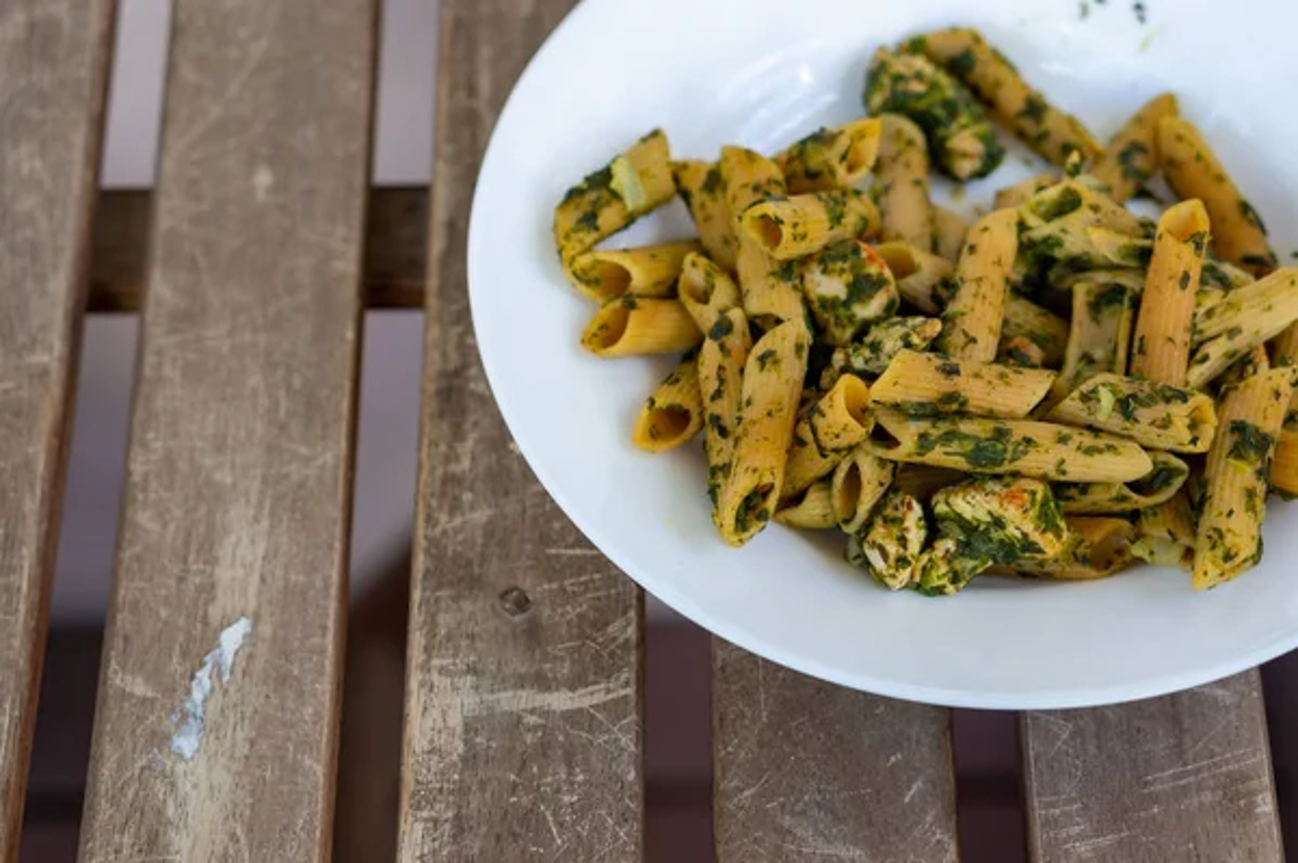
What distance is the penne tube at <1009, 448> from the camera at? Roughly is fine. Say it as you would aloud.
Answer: Thirty-four centimetres.
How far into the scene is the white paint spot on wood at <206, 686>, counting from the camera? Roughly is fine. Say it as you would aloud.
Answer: Thirty-eight centimetres.
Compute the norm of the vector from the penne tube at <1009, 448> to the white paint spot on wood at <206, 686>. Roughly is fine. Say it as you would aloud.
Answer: Sixteen centimetres.
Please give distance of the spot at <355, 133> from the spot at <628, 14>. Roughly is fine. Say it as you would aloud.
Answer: Seven centimetres.
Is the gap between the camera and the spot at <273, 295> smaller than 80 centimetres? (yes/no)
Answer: Yes.
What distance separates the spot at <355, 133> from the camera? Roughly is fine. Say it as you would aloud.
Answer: Forty-two centimetres.
